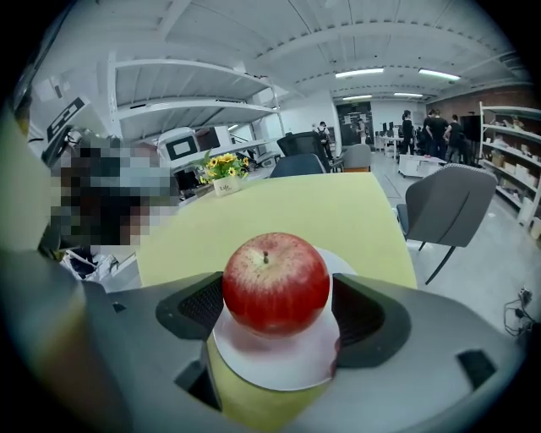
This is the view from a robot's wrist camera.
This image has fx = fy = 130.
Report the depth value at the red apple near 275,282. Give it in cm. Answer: 6.6 cm
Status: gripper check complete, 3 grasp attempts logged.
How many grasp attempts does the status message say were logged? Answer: The status message says 3 grasp attempts were logged.
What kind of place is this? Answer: It looks like a large indoor workspace with shelves, chairs and ceiling lights.
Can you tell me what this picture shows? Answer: A gripper's two jaws are around a red apple above a white plate on a yellow-green table, with yellow flowers, chairs, shelves and a few people in the room beyond.
